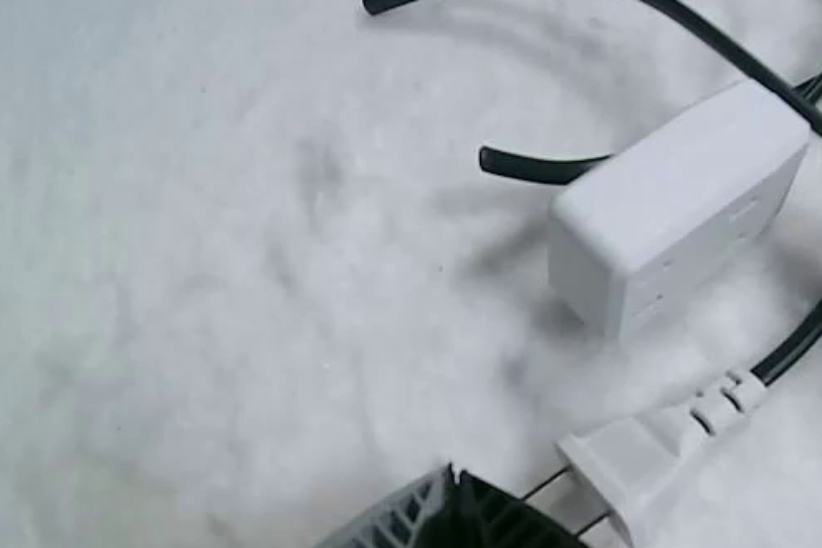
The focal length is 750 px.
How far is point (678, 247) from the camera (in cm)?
11.3
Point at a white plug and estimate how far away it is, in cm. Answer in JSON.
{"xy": [650, 222], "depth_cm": 10.9}
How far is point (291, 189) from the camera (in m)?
0.151
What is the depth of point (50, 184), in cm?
16.0
